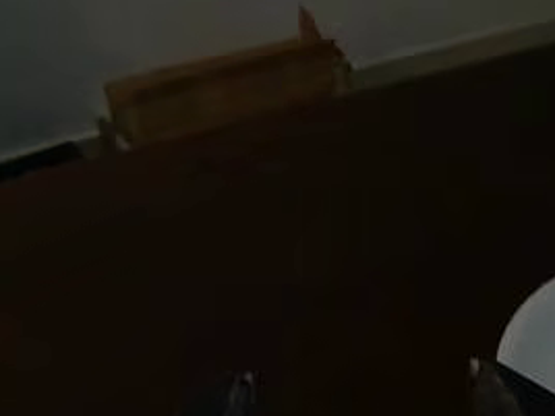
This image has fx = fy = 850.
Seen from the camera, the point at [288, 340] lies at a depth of 33 centimeters.
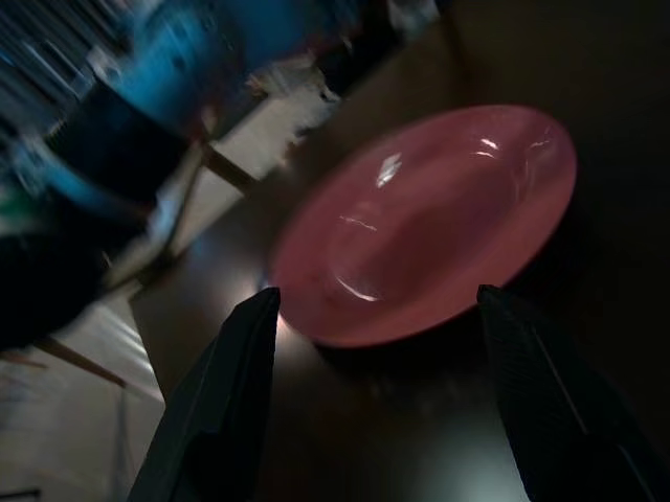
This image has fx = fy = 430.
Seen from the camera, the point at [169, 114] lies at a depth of 19 centimeters.
